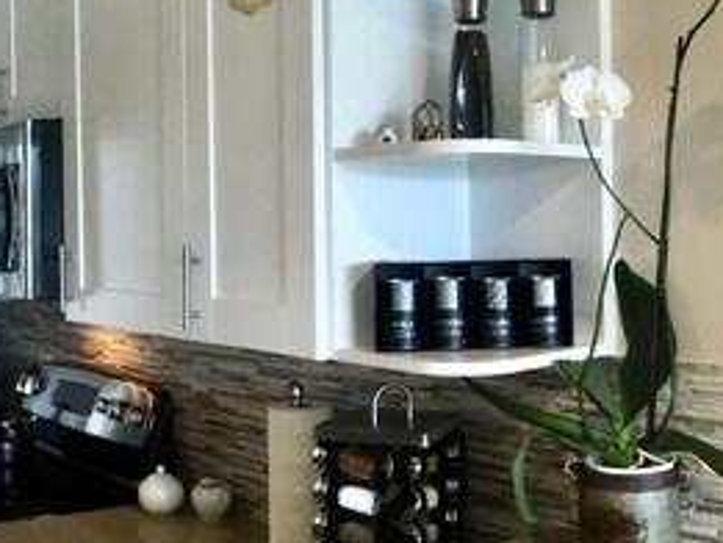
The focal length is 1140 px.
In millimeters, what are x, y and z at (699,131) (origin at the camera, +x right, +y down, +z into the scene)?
(480, -198, 1596)

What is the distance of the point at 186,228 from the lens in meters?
2.12

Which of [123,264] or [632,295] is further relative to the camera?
[123,264]

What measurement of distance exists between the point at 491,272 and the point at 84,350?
1944 millimetres

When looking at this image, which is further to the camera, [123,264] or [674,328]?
[123,264]

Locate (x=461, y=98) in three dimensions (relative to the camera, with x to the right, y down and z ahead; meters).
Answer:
(0.15, -0.26, 1.72)

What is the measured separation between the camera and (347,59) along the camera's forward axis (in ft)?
5.67

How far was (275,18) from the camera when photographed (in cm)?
183

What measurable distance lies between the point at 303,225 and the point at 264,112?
0.75 feet

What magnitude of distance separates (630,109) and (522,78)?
0.17m

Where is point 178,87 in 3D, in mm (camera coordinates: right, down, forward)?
(-334, -338, 2129)

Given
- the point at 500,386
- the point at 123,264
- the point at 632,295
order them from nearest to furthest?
the point at 632,295 → the point at 500,386 → the point at 123,264

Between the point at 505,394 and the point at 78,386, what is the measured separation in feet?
5.06

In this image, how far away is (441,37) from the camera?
6.06ft

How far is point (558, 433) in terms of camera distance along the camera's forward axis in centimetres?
154

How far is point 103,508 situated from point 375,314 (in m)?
1.35

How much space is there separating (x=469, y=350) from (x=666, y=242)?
32cm

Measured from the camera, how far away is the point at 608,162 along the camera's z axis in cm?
170

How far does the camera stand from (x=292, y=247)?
1.80 m

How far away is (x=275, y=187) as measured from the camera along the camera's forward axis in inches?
72.9

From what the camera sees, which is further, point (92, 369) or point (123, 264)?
point (92, 369)

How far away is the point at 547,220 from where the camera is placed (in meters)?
1.79

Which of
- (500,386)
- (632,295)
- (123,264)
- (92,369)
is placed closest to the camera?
(632,295)
